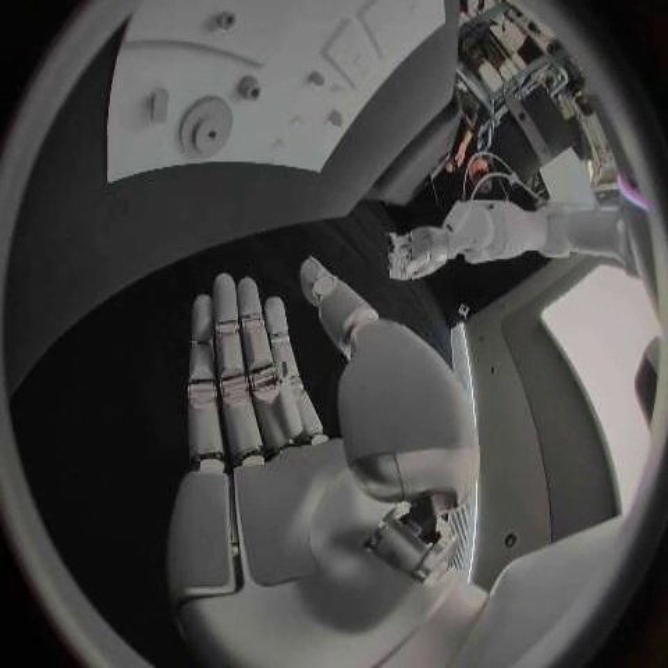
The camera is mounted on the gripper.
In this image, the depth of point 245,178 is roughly 240mm.
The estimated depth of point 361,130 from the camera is 329mm.
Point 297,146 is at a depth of 258mm.
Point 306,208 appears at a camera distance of 487mm.
